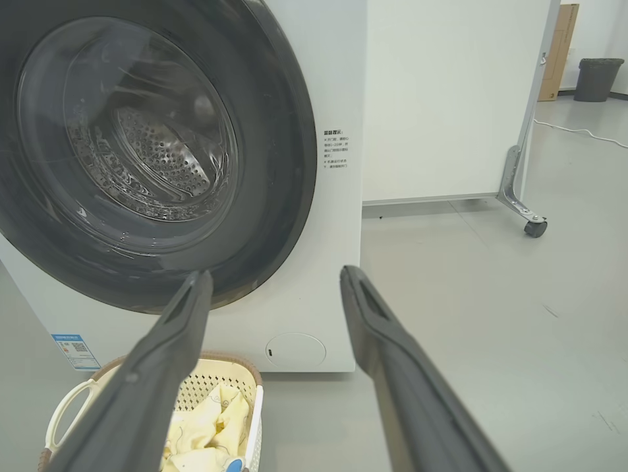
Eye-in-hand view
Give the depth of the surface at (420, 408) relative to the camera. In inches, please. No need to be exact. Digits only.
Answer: 3
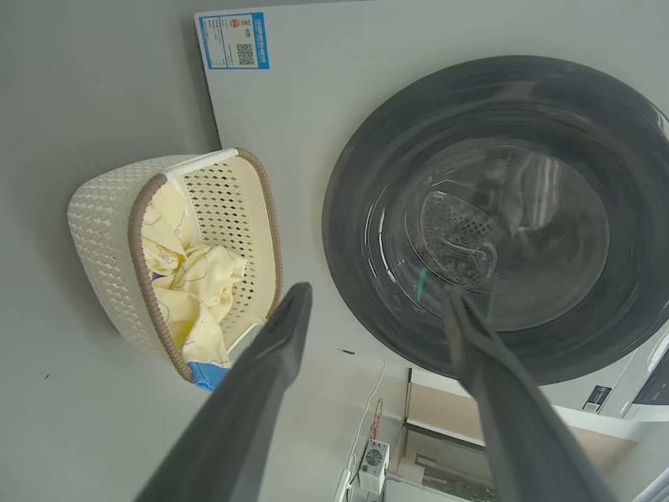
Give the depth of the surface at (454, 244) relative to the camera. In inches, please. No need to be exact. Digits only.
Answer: 21
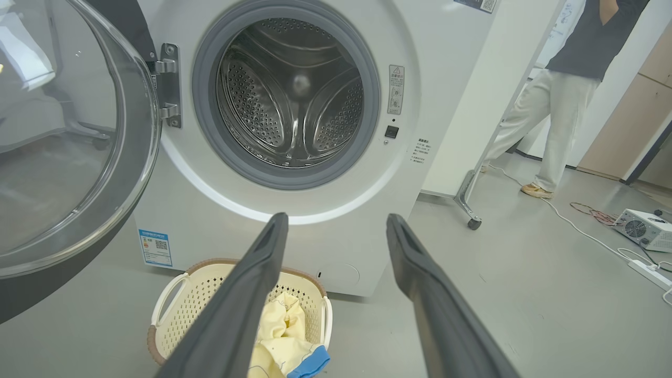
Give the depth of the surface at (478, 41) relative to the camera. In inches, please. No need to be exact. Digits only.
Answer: 16
